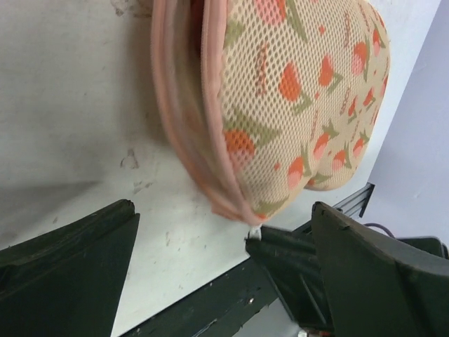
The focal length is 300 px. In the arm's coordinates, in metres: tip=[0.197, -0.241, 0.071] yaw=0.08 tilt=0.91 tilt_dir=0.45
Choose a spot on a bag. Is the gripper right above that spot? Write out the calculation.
Bag: at (270, 66)
Spot straight below the gripper: (145, 163)
Offset right in the image ≈ 0.036 m
Offset up in the image ≈ 0.059 m
Image right, in the arm's axes = (cos(yaw), sin(yaw)) = (cos(0.08), sin(0.08)) = (0.997, 0.080)
Image up, in the arm's axes = (-sin(yaw), cos(yaw)) = (-0.080, 0.997)
Move = offset right × image right + offset up × image up = 0.036 × (0.997, 0.080) + 0.059 × (-0.080, 0.997) = (0.031, 0.062) m
Target = tip + move = (0.197, -0.241) + (0.031, 0.062) = (0.228, -0.179) m
Length of the move = √(0.031² + 0.062²) = 0.069 m
Lined up (within 0.02 m)? 0.069 ≥ 0.02, so no
